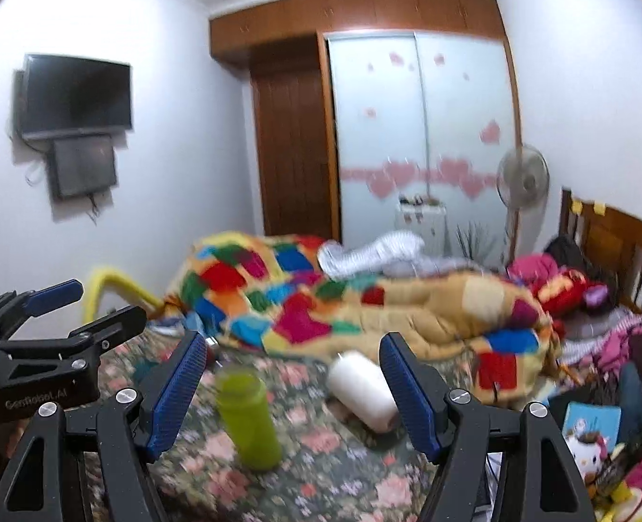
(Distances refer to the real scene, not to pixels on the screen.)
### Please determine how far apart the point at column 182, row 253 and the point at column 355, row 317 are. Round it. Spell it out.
one hundred sixty-two centimetres

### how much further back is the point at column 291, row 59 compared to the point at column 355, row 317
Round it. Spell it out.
one hundred fifty-eight centimetres

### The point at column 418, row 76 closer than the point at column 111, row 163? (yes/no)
no

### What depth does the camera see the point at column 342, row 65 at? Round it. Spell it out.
one hundred ninety-five centimetres

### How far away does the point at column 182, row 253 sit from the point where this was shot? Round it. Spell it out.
two hundred two centimetres

